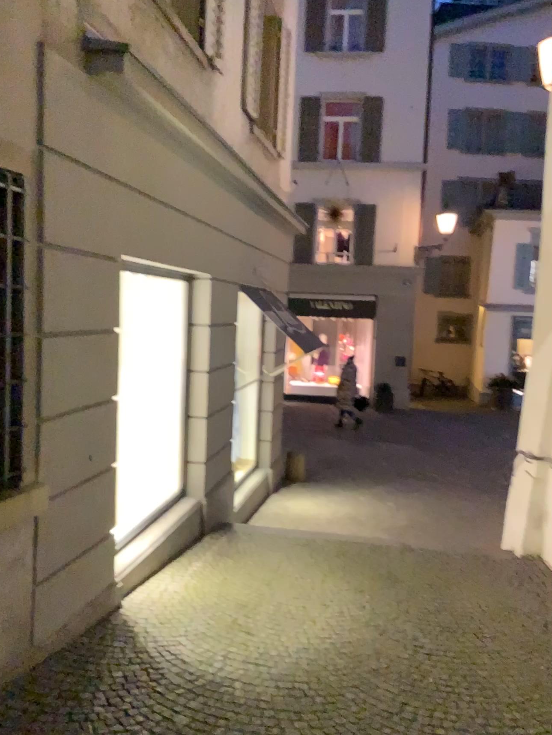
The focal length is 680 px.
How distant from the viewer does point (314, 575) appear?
498cm

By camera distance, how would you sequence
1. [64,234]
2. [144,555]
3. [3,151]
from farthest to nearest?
[144,555] → [64,234] → [3,151]

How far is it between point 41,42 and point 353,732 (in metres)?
3.29

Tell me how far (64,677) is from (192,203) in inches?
126

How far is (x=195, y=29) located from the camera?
191 inches

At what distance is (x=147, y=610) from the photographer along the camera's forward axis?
4.08m

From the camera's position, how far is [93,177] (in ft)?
11.3

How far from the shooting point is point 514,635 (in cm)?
417

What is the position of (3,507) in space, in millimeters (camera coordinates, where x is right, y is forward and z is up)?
(-1146, 2852, -590)

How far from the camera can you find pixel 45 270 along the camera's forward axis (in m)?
3.05

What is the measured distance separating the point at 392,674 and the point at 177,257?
292 centimetres

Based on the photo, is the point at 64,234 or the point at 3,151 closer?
the point at 3,151

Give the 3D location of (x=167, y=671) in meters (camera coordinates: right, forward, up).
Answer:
(-0.54, 3.38, -1.51)

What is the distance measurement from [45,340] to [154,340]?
1.58 meters

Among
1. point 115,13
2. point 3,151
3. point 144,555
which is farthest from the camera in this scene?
point 144,555

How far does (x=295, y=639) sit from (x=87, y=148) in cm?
289

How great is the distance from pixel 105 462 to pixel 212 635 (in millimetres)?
1145

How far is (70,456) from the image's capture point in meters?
3.41

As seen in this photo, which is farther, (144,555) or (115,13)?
(144,555)

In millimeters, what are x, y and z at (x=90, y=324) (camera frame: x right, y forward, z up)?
(-963, 3525, 222)

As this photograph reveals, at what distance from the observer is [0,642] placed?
297 cm

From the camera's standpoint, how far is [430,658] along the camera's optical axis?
3.78 metres

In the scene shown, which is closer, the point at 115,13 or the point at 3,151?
the point at 3,151
